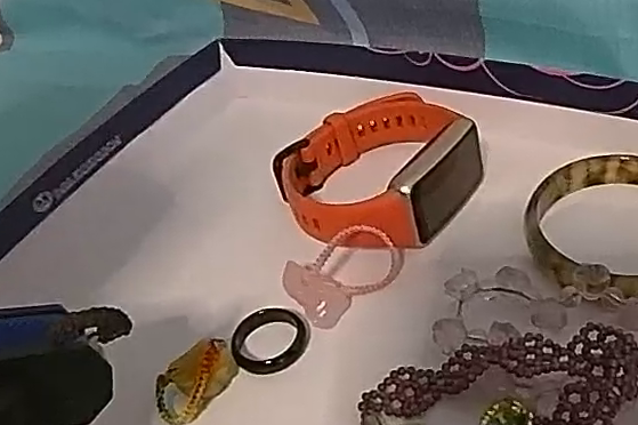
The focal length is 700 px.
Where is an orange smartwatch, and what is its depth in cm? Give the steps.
Position in the image: (438, 181)
Opposite edges: (292, 210), (479, 143)
Span in the image = √((479 - 292)² + (210 - 143)²) = 199 px
True span ≈ 6.3 cm
Distance from the camera = focal length · true span / span in the image = 700 · 6.3 / 199 = 22.2 cm
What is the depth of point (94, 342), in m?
0.135
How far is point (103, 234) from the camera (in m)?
0.245
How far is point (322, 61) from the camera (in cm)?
27.5
